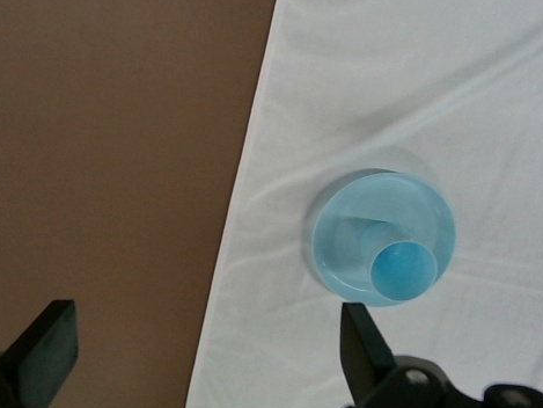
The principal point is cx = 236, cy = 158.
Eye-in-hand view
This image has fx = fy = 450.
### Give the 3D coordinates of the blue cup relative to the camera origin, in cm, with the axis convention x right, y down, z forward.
[20.4, 13.6, 53.9]

